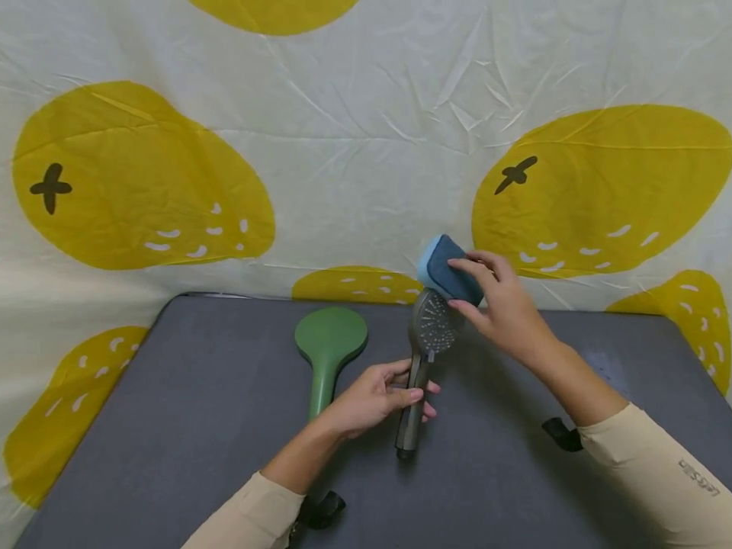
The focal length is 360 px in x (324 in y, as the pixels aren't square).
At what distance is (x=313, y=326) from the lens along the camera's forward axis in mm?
646

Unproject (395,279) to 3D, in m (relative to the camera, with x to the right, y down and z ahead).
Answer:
(0.055, 0.011, 0.648)

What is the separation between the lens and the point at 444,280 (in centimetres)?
42.3

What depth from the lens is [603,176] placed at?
0.438 metres

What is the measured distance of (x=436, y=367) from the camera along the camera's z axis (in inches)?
23.13

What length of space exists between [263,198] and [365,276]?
0.228m

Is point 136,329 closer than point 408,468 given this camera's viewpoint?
No

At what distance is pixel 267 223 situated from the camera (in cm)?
56.2

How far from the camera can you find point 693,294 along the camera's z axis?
0.595 m

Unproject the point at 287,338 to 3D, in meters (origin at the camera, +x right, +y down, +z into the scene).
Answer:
(-0.144, 0.130, 0.667)

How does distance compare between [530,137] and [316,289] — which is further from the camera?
[316,289]

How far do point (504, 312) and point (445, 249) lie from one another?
108mm

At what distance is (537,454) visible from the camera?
50.7 cm

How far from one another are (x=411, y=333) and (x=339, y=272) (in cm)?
23.6

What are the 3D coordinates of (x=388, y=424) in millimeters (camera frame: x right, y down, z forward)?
(33, 245, 526)

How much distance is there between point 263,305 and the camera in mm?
734

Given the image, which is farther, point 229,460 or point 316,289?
point 316,289

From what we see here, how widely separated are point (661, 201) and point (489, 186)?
0.784ft

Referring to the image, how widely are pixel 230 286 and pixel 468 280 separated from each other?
1.612 ft

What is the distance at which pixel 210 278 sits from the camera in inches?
28.28

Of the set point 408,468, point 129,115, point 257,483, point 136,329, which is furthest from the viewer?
point 136,329

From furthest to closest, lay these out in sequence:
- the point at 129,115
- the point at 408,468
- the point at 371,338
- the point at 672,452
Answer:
the point at 371,338 > the point at 408,468 > the point at 129,115 > the point at 672,452

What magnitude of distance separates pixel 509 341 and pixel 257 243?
43.0 cm
